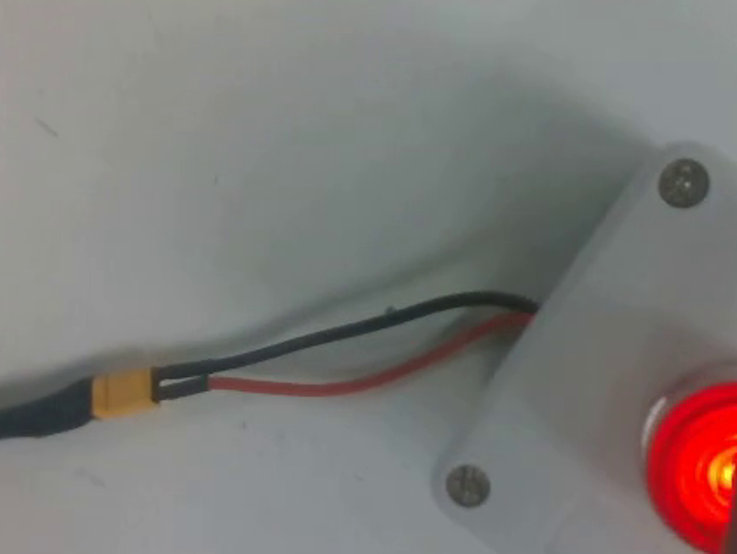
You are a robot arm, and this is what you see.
Judge whether the lit button located at (x=720, y=450) lies more than 19 cm away from the camera. True or false? Answer: False
Which sits closer to the camera, the surface at (x=98, y=224) or the surface at (x=622, y=366), in this frame? Answer: The surface at (x=622, y=366)
Could you estimate how much farther the surface at (x=379, y=172) is from the camera than the surface at (x=634, y=219)? Answer: ~7.8 cm
Which is nearest the camera out of the surface at (x=470, y=215) and the surface at (x=557, y=535)? Answer: The surface at (x=557, y=535)
From the lit button located at (x=720, y=450), how far is the surface at (x=379, y=172)? Answer: ~11.4 cm
Report the point-to-point distance between the surface at (x=557, y=535) and the surface at (x=290, y=212). Answer: ~10.6 cm
i need the depth for the surface at (x=290, y=212) Answer: ~24.3 cm
